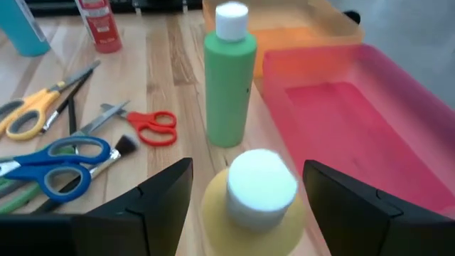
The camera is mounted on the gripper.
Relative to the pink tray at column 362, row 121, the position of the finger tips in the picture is lower.
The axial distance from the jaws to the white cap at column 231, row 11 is 113 mm.
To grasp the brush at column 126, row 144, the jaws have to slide left.
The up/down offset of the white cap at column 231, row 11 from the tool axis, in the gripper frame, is 80 mm up.
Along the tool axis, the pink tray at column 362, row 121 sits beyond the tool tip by 230 mm.
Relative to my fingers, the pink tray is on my right.
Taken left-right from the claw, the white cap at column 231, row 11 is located 8 mm to the left.
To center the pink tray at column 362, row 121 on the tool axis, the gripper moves 191 mm to the right and 54 mm down.
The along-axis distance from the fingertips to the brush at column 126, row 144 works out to 160 mm.
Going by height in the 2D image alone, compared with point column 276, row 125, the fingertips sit lower.
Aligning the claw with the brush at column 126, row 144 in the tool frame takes 135 mm to the left and 60 mm down.
